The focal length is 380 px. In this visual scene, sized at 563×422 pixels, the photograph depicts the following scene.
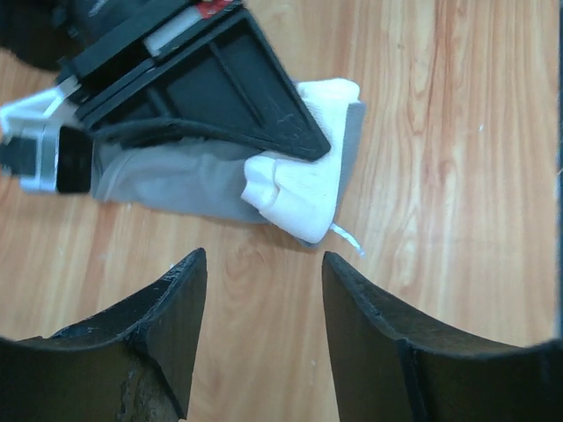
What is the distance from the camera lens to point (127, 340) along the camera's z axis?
6.6 centimetres

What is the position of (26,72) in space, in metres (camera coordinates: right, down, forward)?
(-0.202, -0.110, 0.292)

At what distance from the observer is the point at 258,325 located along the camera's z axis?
218 millimetres

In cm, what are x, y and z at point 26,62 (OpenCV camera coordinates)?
(-17.8, -10.3, 25.7)

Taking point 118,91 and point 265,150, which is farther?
point 265,150

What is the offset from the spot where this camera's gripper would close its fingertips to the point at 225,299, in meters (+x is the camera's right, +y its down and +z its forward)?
(-0.027, 0.034, 0.076)

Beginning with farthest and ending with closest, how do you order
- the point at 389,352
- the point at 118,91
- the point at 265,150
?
the point at 265,150 > the point at 118,91 > the point at 389,352

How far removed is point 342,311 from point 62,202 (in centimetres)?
23.1

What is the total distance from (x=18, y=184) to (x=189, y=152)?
0.15 m

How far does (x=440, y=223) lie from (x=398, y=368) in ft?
0.54

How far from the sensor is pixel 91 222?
0.25 meters

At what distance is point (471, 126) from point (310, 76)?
0.336ft

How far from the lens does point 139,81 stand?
0.18 metres

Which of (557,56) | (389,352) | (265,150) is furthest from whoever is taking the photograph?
(557,56)

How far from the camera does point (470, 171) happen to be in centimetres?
21.8

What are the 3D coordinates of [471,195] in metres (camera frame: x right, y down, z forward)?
(0.105, -0.009, 0.215)

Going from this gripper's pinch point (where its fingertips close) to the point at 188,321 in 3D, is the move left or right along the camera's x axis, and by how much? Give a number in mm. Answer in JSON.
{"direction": "left", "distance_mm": 20}

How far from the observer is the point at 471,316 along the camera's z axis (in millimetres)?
201

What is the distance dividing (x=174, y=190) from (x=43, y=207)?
0.11 meters

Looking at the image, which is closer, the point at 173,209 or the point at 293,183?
the point at 293,183

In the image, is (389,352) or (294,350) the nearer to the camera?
(389,352)

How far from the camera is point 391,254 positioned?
215 millimetres

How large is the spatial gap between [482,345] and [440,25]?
0.23 meters

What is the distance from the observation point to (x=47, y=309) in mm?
243

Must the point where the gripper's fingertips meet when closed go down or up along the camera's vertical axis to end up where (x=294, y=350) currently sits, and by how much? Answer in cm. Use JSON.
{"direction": "down", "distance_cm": 5.9}

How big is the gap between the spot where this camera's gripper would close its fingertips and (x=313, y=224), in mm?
55

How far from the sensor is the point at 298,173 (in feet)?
0.64
